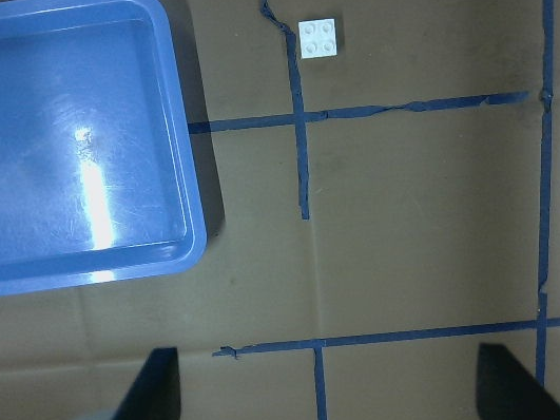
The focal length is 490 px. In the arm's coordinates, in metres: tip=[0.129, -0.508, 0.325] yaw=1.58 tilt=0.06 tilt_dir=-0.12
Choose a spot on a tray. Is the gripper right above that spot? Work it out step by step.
Tray: at (184, 138)
Going straight down, the gripper lands at: (304, 188)
Gap right in the image ~ -0.109 m
Gap up in the image ~ 0.053 m
Image right, in the arm's axes = (cos(yaw), sin(yaw)) = (cos(1.58), sin(1.58)) = (-0.009, 1.000)
Image up, in the arm's axes = (-sin(yaw), cos(yaw)) = (-1.000, -0.009)
Move = gap right * image right + gap up * image up = -0.109 * (-0.009, 1.000) + 0.053 * (-1.000, -0.009) = (-0.052, -0.109) m
New position = tip + move = (0.129, -0.508) + (-0.052, -0.109) = (0.077, -0.617) m
Length of the move = sqrt((-0.052)**2 + (-0.109)**2) = 0.121 m
Lined up (within 0.02 m)? 0.121 >= 0.02, so no
